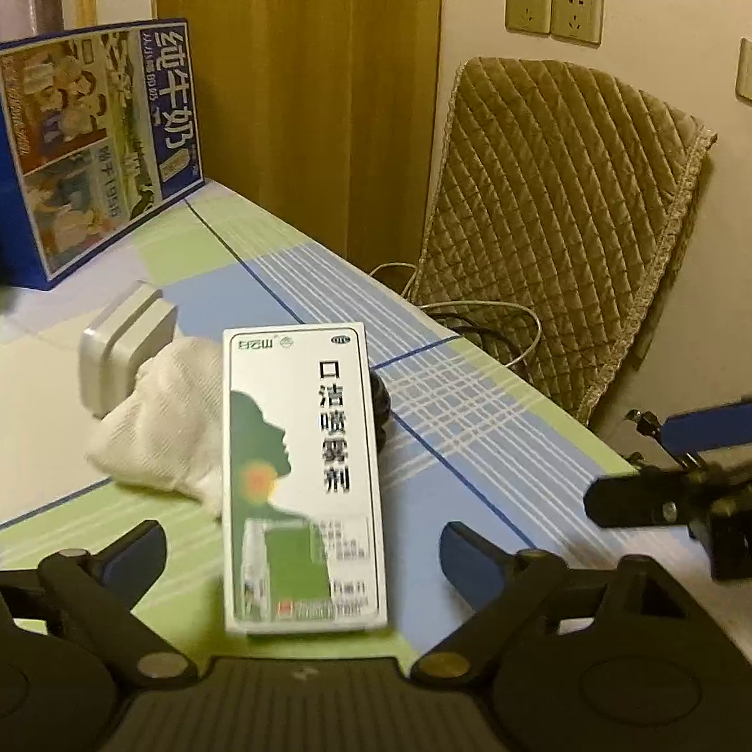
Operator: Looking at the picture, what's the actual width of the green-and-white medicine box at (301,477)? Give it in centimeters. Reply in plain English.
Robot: To fit around the green-and-white medicine box at (301,477), the fingers should spread 5.5 cm.
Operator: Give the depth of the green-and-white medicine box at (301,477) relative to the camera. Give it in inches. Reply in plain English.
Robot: The depth of the green-and-white medicine box at (301,477) is 6.6 in.
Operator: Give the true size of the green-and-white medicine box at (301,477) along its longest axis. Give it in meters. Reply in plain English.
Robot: Measured along its longest side, the green-and-white medicine box at (301,477) is about 0.113 m.
